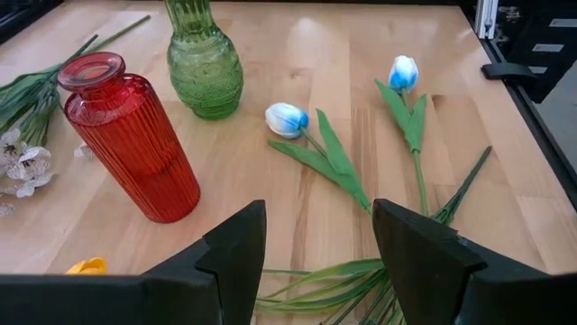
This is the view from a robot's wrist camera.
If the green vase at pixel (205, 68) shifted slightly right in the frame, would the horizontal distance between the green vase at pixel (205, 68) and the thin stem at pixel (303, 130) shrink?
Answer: Yes.
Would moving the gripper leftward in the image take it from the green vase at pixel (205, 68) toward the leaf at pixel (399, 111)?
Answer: No.
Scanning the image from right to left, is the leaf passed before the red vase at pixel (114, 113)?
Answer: Yes.
